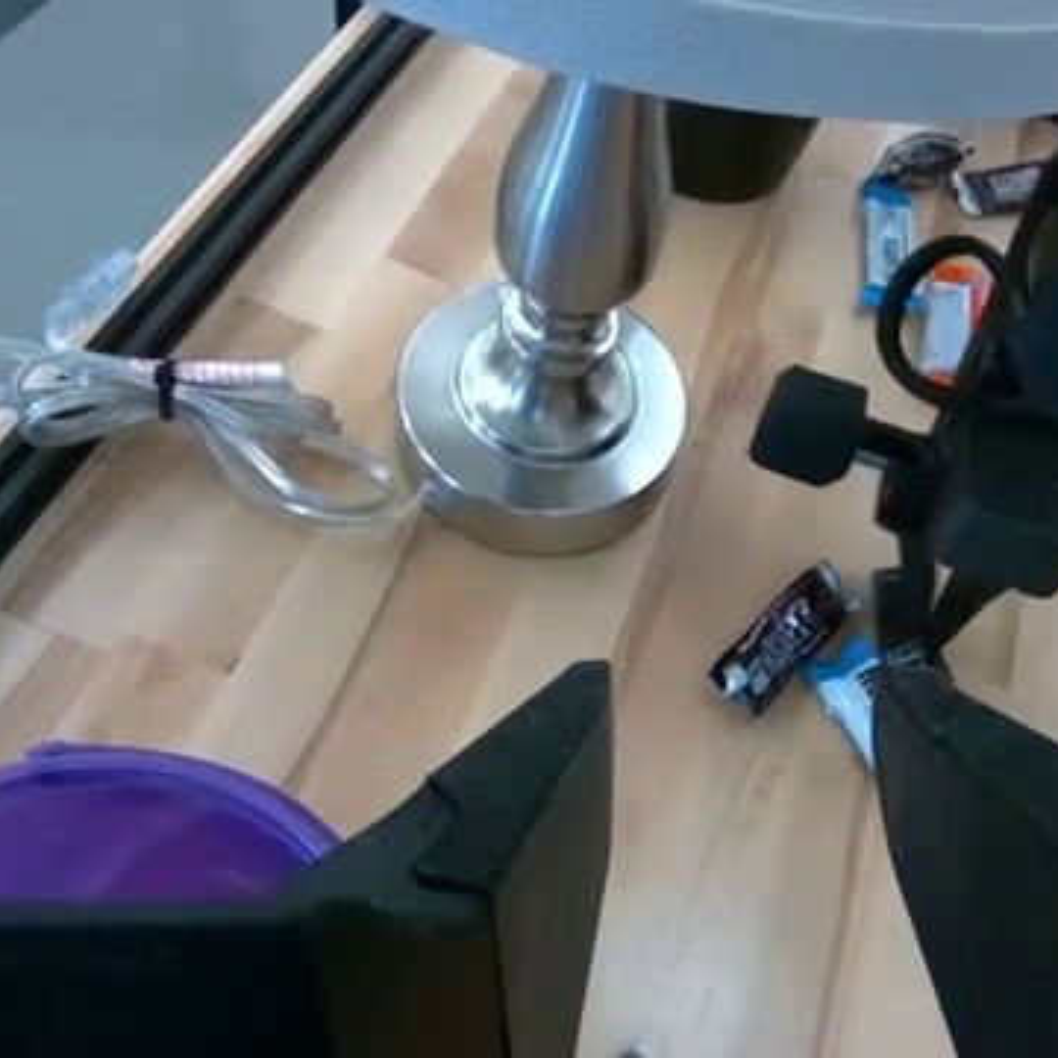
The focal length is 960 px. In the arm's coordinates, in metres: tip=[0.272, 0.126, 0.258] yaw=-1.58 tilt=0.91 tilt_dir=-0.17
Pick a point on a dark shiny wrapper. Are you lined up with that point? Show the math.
Dark shiny wrapper: pixel (800, 621)
Going straight down, the gripper lands at: (544, 975)
Gap right in the image ~ 0.099 m
Gap up in the image ~ 0.140 m
Image right, in the arm's axes = (cos(yaw), sin(yaw)) = (cos(-1.58), sin(-1.58)) = (-0.009, -1.000)
Image up, in the arm's axes = (-sin(yaw), cos(yaw)) = (1.000, -0.009)
Move = gap right * image right + gap up * image up = 0.099 * (-0.009, -1.000) + 0.140 * (1.000, -0.009) = (0.139, -0.100) m
Target = tip + move = (0.272, 0.126) + (0.139, -0.100) = (0.411, 0.026) m
Length of the move = sqrt(0.139**2 + (-0.100)**2) = 0.171 m
Lined up (within 0.02 m)? 0.171 >= 0.02, so no
